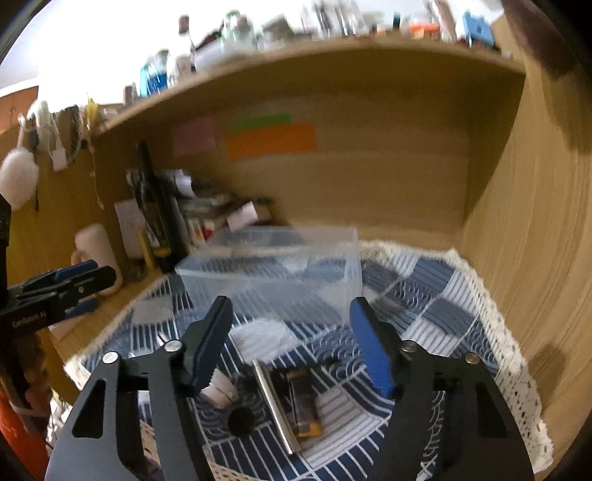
1. When you look at this photo, can you tell me which of the two, the cluttered shelf seen at (296, 67) or the amber lighter seen at (305, 407), is positioned farther away from the camera that took it?
cluttered shelf
2. When you look at this photo, can you tell me which of the two, the blue patterned cloth seen at (426, 315) or the spot at (165, 353), is positioned farther away from the camera that took it?
blue patterned cloth seen at (426, 315)
3. When you look at this photo, can you tell me which of the two, the metal rod seen at (276, 403) or the spot at (286, 180), is positioned farther away from the camera that took it?
spot at (286, 180)
